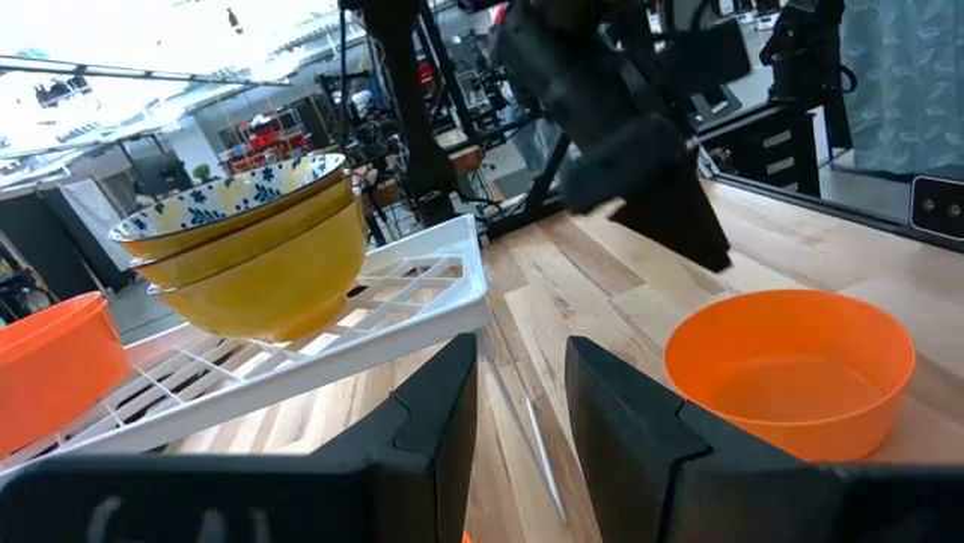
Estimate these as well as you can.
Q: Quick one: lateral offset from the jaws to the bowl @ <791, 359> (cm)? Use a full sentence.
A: The arm's lateral step to align the jaws with the bowl @ <791, 359> is 18.7 centimeters to the right.
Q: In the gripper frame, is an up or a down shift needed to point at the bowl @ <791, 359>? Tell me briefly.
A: The gripper should go down.
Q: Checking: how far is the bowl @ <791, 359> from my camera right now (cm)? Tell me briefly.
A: The scene depth at the bowl @ <791, 359> is 31.4 centimeters.
